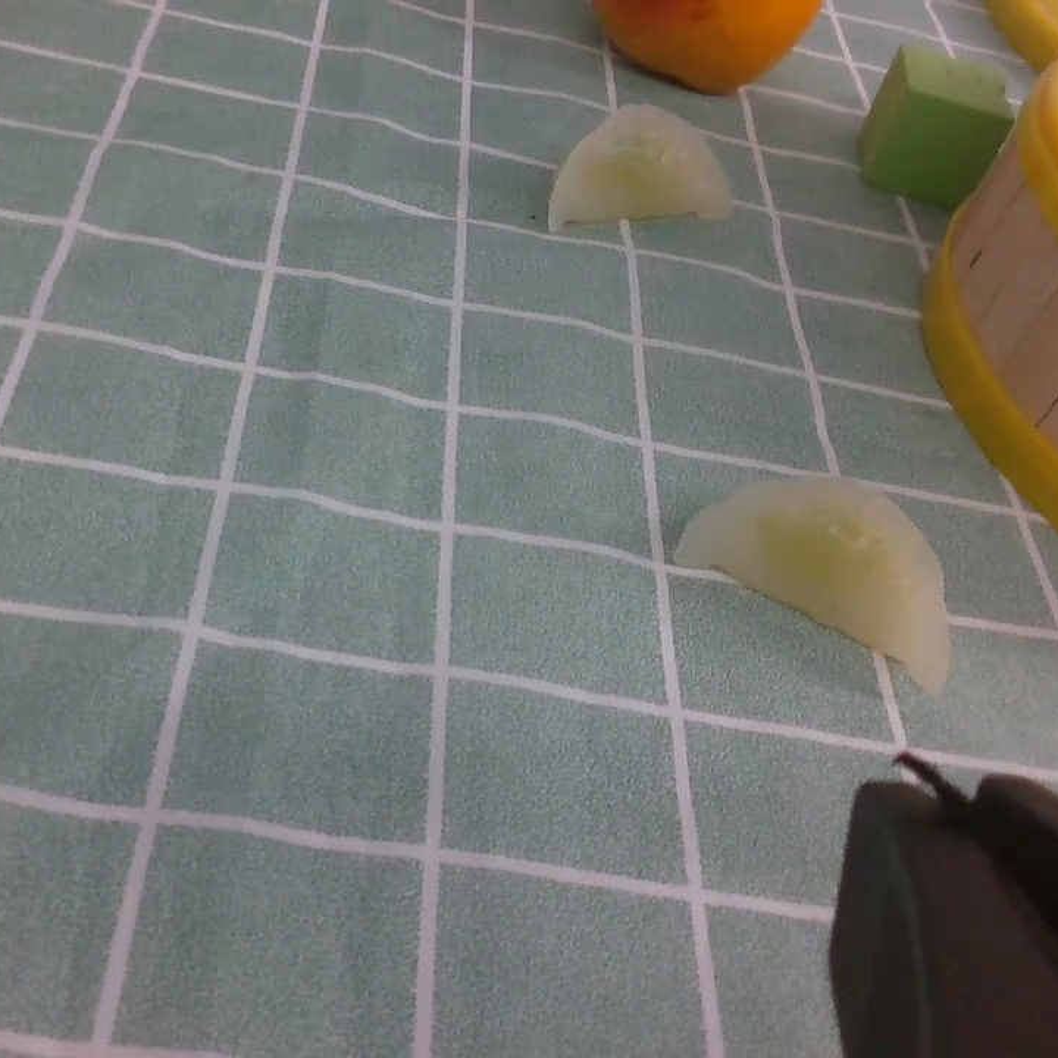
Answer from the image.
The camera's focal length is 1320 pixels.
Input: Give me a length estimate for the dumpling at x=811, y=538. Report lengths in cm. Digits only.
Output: 5.5
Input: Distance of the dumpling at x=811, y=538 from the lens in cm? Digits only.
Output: 28.9
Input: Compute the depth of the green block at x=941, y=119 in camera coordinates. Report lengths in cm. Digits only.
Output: 40.7
